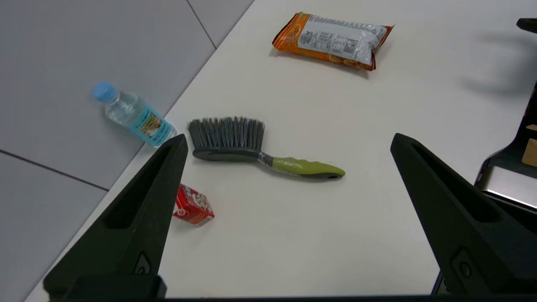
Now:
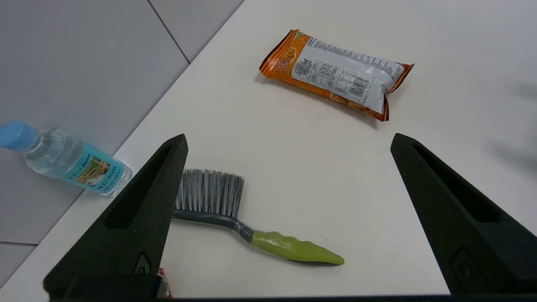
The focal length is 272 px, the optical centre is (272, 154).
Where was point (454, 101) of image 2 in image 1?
[429, 52]
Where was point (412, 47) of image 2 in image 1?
[395, 15]
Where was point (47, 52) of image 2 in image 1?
[119, 36]
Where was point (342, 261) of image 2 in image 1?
[343, 173]
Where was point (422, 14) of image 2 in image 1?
out of view
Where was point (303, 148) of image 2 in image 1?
[310, 99]
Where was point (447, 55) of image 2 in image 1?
[423, 18]
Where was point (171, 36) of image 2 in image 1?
[202, 26]
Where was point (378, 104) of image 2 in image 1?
[367, 58]
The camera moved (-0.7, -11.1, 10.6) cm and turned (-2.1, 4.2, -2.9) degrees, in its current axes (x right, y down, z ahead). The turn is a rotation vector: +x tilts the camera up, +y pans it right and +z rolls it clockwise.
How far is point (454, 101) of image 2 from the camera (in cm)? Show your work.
In image 1: (429, 52)
Lens distortion: small
Corrected for the turn = (429, 52) rotated by (2.1, -4.2, 2.9) degrees = (410, 52)
Shift in y = 52 - 101 = -49 px
Pixels from centre = 52 - 154 = -102 px
Depth = (focal length · move down - pixels from centre · move ahead) / shift = (272 · (-11.1) - (-102) · 10.6) / (-49) = (-3019.2 - (-1081.2)) / (-49) = -1938 / (-49) = 39.6 cm
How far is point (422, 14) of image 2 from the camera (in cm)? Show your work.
In image 1: out of view, so can't triangulate
Depth ≈ 46.0 cm
